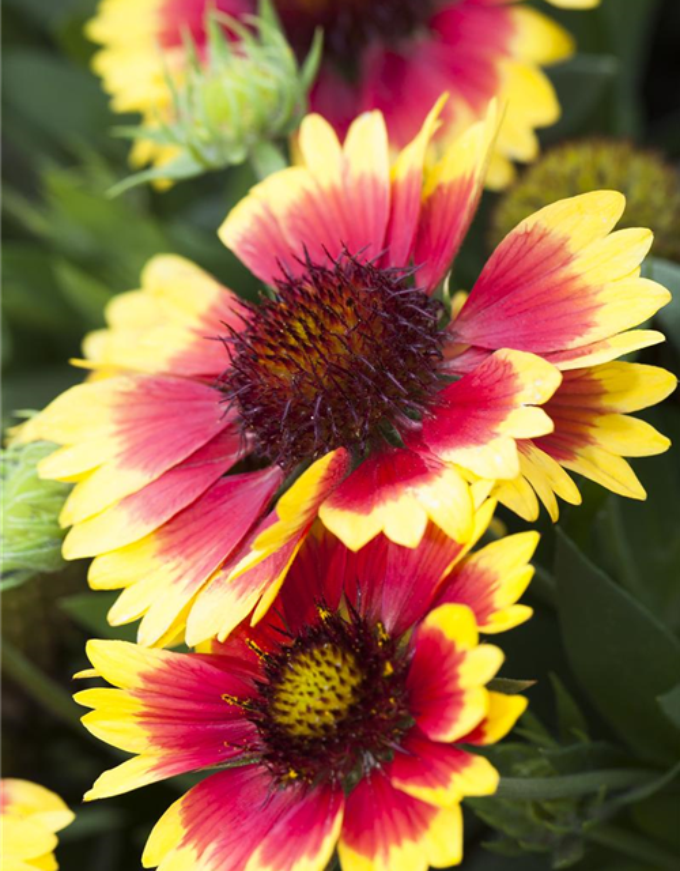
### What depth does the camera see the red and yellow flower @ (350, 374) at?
Roughly 218 millimeters

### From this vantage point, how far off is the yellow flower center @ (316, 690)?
Roughly 206 millimeters

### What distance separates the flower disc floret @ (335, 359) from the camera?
Roughly 220 millimeters

